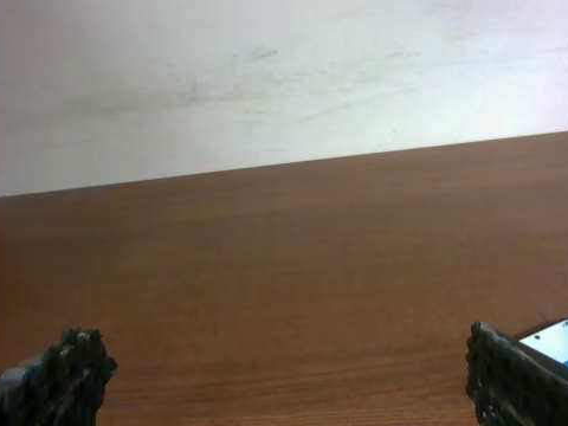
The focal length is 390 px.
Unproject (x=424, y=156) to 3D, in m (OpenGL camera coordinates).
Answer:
(0.212, 0.085, -0.576)

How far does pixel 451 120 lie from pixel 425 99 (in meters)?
0.054

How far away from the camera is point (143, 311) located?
1.214 feet

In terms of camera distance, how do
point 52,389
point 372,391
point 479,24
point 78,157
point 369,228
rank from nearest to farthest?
point 52,389 → point 372,391 → point 369,228 → point 479,24 → point 78,157

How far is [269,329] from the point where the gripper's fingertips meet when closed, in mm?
242

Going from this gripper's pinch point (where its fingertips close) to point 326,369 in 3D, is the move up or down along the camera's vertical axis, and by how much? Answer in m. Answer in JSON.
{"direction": "down", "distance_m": 0.083}

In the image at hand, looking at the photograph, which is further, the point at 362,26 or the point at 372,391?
the point at 362,26

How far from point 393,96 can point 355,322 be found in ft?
1.231

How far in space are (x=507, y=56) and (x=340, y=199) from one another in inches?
12.52

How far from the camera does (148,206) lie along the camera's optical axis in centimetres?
56.2

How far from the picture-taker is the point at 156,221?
1.695 ft

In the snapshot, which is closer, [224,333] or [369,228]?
[224,333]

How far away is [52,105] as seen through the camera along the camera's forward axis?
58.6cm

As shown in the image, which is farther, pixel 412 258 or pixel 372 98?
pixel 372 98

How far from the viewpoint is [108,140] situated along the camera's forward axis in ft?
2.008

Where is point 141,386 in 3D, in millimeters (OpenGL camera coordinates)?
(-110, -134, -297)

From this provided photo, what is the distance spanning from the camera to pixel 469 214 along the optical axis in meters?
0.432

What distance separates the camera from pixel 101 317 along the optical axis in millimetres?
370

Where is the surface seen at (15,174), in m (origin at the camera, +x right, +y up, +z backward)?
(-0.448, 0.064, -0.645)

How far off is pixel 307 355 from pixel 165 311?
14.8 cm

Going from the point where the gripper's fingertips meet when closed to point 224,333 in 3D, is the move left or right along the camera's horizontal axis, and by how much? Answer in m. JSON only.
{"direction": "left", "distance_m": 0.052}

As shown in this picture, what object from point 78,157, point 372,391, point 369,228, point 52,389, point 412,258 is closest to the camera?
point 52,389

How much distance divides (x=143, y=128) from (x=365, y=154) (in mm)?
350

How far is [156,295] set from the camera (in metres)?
0.388

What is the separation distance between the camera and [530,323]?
11.52 inches

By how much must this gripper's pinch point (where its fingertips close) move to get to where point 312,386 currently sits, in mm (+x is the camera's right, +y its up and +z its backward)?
(20, -91, -180)

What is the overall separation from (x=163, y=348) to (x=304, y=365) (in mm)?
123
